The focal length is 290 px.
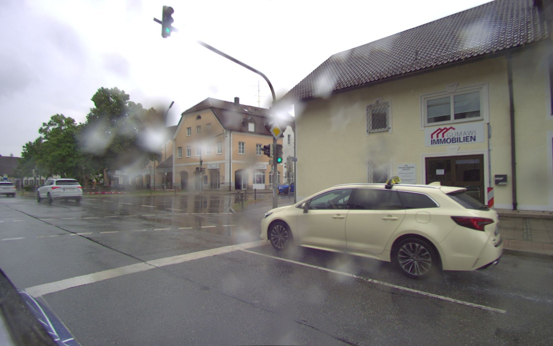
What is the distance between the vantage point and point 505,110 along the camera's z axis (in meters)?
11.1

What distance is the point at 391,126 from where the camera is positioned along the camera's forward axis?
1401 centimetres

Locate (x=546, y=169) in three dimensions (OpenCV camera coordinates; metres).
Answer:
(9.81, -0.07, 10.29)

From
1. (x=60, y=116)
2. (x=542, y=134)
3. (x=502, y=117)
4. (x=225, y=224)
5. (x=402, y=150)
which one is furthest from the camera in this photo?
(x=60, y=116)

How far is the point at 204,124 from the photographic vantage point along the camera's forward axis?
135 feet

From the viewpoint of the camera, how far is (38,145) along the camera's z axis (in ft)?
189

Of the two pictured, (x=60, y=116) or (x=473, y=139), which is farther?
(x=60, y=116)

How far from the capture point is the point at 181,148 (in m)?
44.3

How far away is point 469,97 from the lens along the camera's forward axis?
12392 mm

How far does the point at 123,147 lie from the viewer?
35.3 meters

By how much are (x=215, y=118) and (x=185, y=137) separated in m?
7.22

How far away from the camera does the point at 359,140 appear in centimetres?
1515

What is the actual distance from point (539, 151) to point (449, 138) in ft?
9.59

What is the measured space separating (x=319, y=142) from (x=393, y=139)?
168 inches

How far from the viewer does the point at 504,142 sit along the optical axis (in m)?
11.1

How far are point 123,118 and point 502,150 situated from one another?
131ft

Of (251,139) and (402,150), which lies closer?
(402,150)

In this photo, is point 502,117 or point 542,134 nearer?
point 542,134

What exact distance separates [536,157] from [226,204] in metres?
31.9

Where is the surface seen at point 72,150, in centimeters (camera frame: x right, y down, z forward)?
(-3350, -354, 4817)

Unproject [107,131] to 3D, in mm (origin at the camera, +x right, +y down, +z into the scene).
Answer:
(-20463, -4955, 35753)

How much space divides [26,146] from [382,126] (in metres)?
72.9

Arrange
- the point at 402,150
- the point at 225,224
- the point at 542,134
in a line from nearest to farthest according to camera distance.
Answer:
1. the point at 542,134
2. the point at 402,150
3. the point at 225,224
